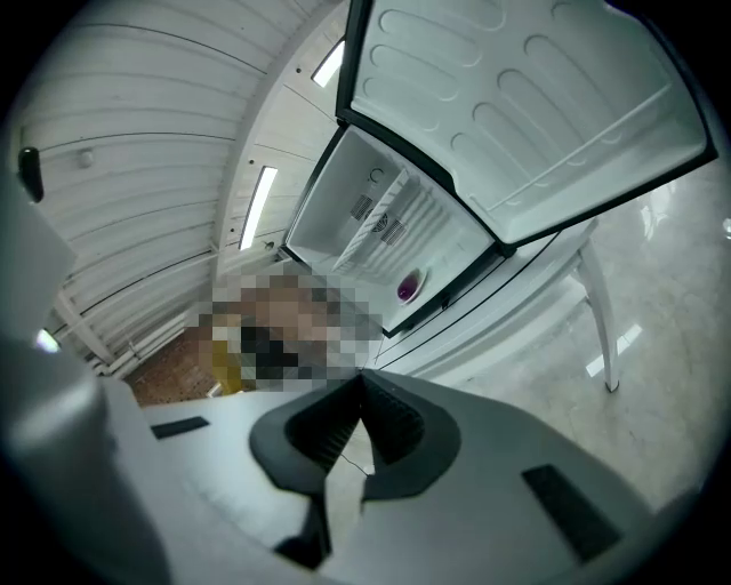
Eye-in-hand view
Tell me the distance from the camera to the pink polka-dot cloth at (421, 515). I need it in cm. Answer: This image doesn't seem to have a pink polka-dot cloth in it.
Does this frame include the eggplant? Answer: Yes
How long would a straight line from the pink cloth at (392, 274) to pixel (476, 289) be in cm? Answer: I can't see the pink cloth here.
